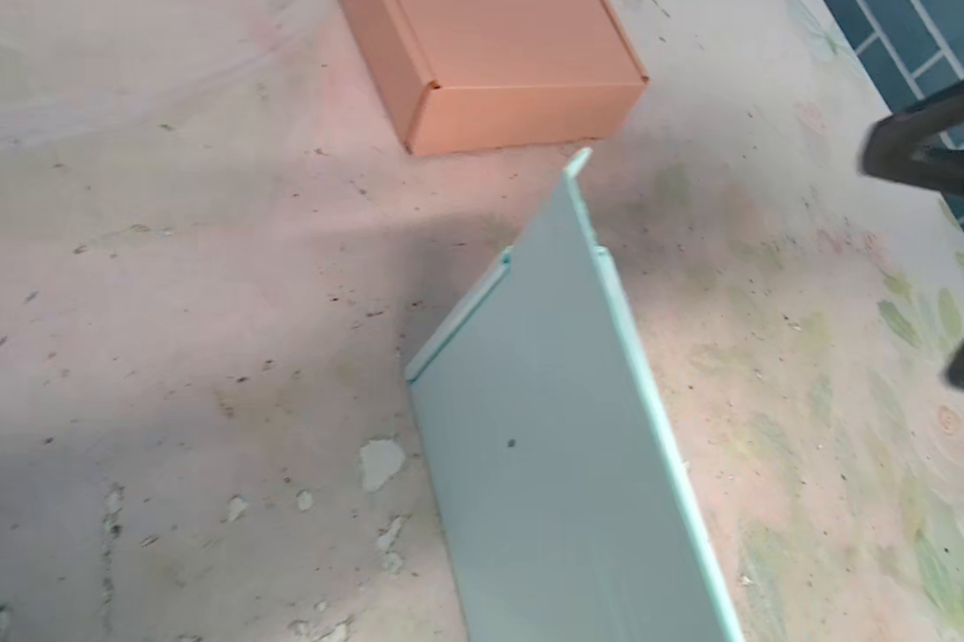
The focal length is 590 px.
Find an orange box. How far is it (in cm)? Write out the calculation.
Location: (491, 41)
Edge pixels: (351, 27), (645, 71)
Apparent span = √((645 - 351)² + (71 - 27)²) = 297 px
True span ≈ 16.9 cm
Depth = focal length × true span / apparent span = 590 × 16.9 / 297 = 33.6 cm
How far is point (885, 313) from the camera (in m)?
0.48
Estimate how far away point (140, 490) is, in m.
0.21
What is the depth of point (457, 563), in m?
0.24
